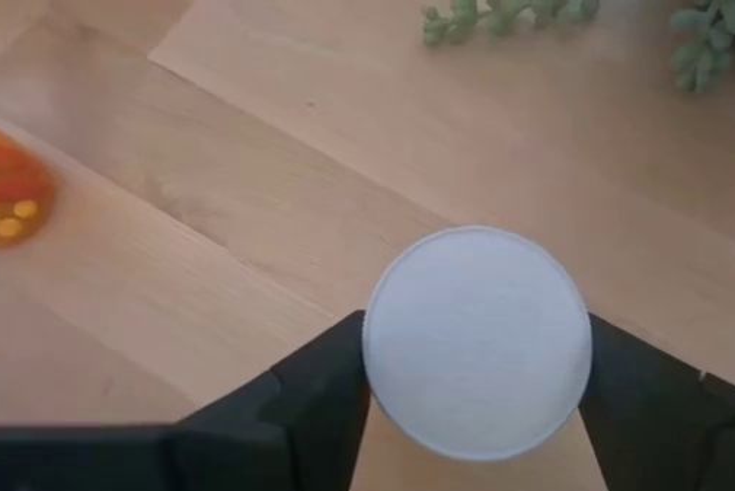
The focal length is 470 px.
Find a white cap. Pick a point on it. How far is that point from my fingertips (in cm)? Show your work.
Where the fingertips would meet: at (469, 340), depth ≈ 10.9 cm
White cap: at (476, 332), depth ≈ 8.7 cm
Forward = object depth − fingertip depth = 8.7 − 10.9 = -2.2 cm
Right of the fingertips ≈ -0.1 cm
Down from the fingertips ≈ -0.5 cm
Total distance = √(forward² + right² + down²) = √((-2.2)² + (-0.1)² + (-0.5)²) = 2.3 cm
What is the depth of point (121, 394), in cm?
14.6
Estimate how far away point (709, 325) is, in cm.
15.4
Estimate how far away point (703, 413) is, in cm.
6.2
